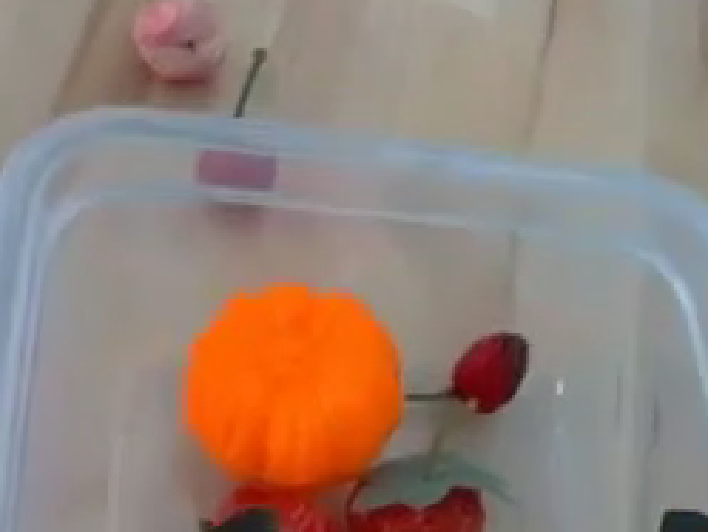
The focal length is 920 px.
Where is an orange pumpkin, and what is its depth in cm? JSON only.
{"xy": [297, 391], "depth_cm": 20.4}
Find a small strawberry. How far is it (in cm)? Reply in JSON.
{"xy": [416, 516], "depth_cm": 20.9}
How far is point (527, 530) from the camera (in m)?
0.251
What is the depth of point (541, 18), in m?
0.341
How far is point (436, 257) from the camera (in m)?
0.282
